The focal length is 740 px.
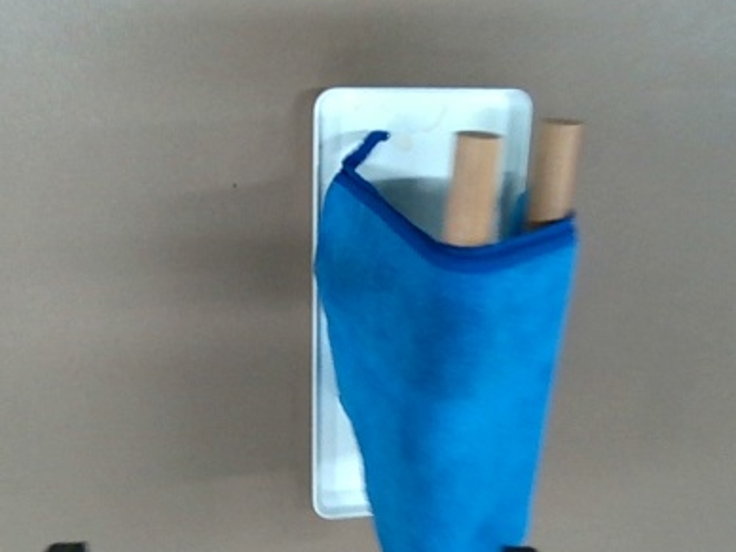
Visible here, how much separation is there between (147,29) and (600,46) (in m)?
0.222

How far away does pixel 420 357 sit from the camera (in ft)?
0.879

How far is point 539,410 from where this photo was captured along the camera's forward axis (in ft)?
0.993

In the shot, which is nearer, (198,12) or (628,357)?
(198,12)

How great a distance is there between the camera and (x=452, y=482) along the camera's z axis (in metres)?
0.276

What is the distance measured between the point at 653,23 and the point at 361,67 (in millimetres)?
151

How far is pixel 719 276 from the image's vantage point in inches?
17.16

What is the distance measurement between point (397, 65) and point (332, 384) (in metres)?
0.170

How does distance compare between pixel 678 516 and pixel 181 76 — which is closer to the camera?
pixel 181 76

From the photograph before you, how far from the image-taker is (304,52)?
0.352m

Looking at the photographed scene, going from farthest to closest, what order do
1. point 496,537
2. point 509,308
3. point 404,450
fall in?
point 496,537, point 404,450, point 509,308

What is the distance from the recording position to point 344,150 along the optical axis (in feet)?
1.196

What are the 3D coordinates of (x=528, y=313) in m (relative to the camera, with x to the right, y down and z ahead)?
(0.058, 0.014, 0.269)

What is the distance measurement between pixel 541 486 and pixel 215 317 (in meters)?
0.231

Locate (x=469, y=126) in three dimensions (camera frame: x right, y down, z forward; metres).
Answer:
(0.050, -0.074, 0.370)

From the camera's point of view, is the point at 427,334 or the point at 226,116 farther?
the point at 226,116

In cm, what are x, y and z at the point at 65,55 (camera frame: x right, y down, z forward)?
(-13.7, -9.9, 33.2)

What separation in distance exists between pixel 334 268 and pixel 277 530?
187mm

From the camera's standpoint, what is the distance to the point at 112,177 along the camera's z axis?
35.2 cm

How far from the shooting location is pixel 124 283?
1.209ft

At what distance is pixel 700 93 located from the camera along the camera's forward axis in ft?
1.307

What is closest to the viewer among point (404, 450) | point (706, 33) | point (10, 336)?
point (404, 450)

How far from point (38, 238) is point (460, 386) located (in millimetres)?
221
